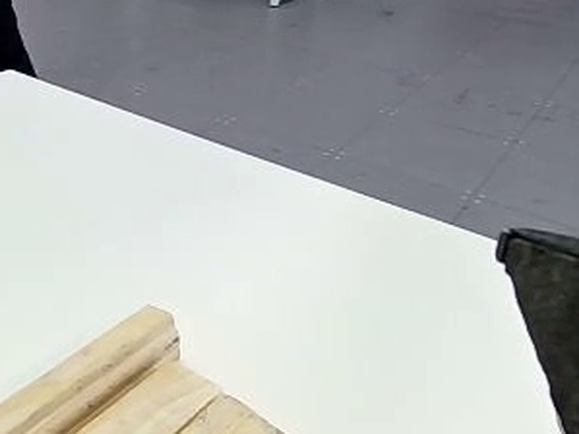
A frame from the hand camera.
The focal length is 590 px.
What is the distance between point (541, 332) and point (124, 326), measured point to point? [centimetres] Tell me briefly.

Measured in 3D, the distance from point (541, 332) to point (124, 326) is 23.3 cm.

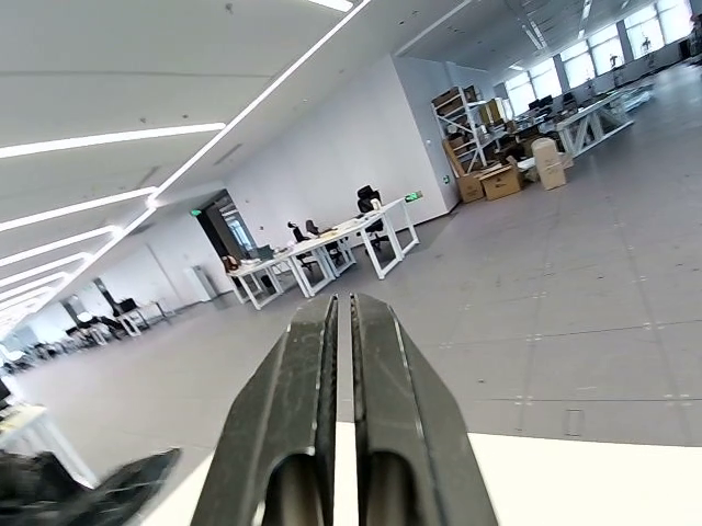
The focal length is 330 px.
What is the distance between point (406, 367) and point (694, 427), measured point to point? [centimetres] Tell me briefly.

Measured in 3D, the distance from point (406, 367) to point (694, 427) is 147.2 cm.

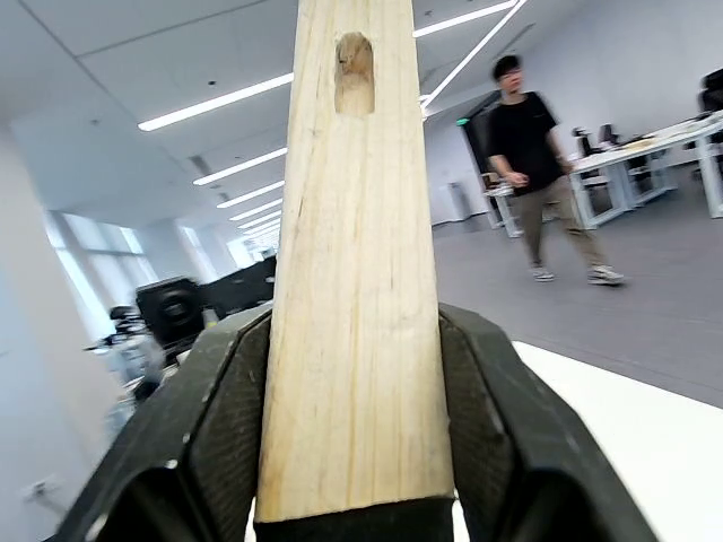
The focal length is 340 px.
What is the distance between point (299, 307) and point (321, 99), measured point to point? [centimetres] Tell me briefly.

Measured in 3D, the distance from point (299, 307) to point (321, 99) is 5.8 cm.

